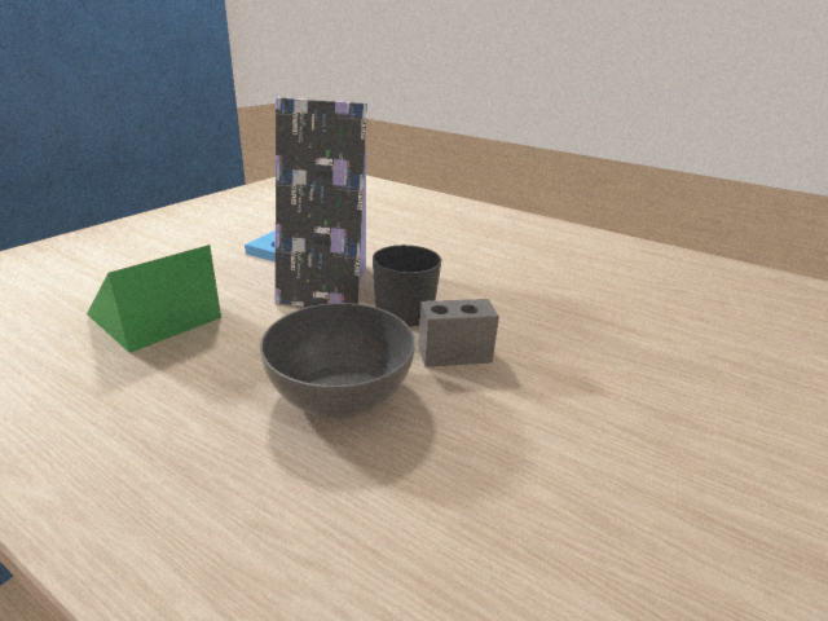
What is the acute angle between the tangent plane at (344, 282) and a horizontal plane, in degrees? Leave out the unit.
75
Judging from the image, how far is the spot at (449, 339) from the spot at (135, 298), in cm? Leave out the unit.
26.6
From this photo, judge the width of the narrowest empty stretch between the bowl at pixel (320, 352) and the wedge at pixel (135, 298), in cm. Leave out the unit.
11.0
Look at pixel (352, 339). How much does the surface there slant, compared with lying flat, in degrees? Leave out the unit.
59
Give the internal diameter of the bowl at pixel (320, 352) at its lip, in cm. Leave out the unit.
11.2
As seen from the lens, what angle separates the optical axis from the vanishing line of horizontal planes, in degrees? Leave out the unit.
30
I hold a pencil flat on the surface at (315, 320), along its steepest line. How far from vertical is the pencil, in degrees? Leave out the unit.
10
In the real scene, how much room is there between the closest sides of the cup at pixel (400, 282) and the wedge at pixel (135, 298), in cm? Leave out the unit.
14.7
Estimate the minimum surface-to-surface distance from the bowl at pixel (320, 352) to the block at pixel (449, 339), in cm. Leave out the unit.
2.1
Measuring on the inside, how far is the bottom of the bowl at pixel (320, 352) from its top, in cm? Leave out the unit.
4.8
